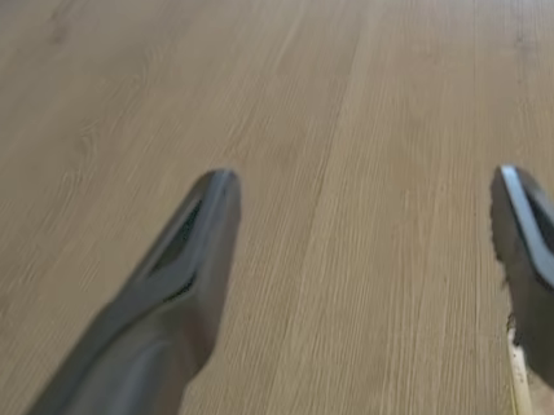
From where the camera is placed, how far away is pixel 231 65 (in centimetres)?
96.2

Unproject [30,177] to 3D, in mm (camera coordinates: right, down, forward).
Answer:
(-300, -41, 838)

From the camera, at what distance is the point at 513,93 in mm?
883

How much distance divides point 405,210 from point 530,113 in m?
0.264

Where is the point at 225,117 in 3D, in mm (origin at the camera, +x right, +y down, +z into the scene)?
(-71, -126, 884)

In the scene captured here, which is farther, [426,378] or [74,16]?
[74,16]

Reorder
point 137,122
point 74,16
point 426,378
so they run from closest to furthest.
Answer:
1. point 426,378
2. point 137,122
3. point 74,16

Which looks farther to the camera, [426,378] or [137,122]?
[137,122]

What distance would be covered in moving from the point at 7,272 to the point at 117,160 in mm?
181

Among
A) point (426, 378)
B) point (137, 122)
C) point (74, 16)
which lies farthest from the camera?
point (74, 16)

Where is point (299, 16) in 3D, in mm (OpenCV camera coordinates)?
(33, -322, 1039)

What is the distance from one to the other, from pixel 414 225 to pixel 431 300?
3.98 inches

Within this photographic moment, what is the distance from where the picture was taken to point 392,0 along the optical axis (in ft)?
3.481

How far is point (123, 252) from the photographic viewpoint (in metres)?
0.751

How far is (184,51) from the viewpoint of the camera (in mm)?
990

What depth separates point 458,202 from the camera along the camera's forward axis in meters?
0.761

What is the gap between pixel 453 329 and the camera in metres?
0.652

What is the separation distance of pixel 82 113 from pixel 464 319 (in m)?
0.579

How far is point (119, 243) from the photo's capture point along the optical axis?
75.9cm

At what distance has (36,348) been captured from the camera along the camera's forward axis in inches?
26.94

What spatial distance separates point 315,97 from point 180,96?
0.624 feet

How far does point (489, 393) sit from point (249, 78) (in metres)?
0.553
